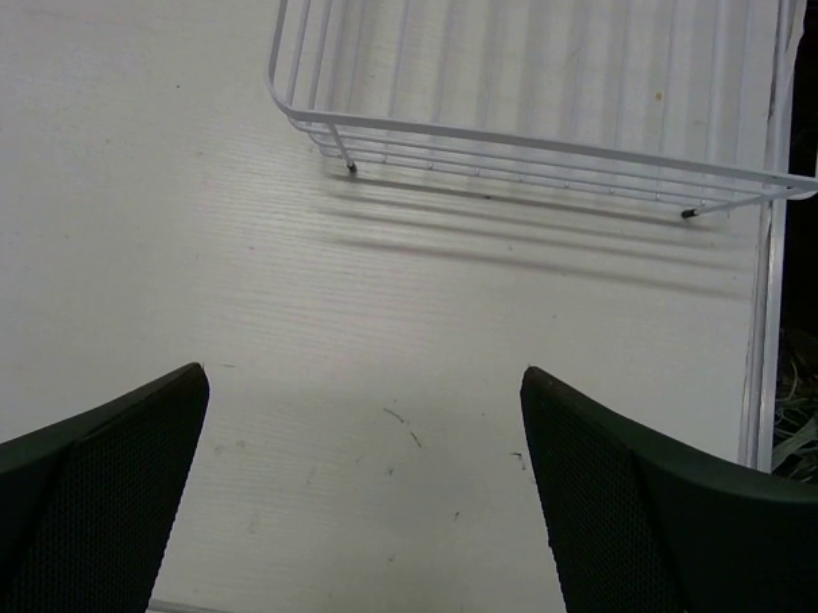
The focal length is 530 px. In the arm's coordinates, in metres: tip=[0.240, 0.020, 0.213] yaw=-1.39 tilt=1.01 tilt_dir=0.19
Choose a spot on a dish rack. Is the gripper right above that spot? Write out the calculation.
Dish rack: at (636, 93)
Spot straight below the gripper: (379, 379)
Gap right in the image ≈ 0.179 m
Gap up in the image ≈ 0.202 m
Image right, in the arm's axes = (cos(yaw), sin(yaw)) = (cos(-1.39), sin(-1.39)) = (0.180, -0.984)
Image up, in the arm's axes = (-sin(yaw), cos(yaw)) = (0.984, 0.180)
Move = gap right × image right + gap up × image up = 0.179 × (0.180, -0.984) + 0.202 × (0.984, 0.180) = (0.231, -0.140) m
Goal = tip + move = (0.240, 0.020) + (0.231, -0.140) = (0.471, -0.120) m
Length of the move = √(0.231² + (-0.140)²) = 0.270 m
Lined up (within 0.02 m)? 0.270 ≥ 0.02, so no
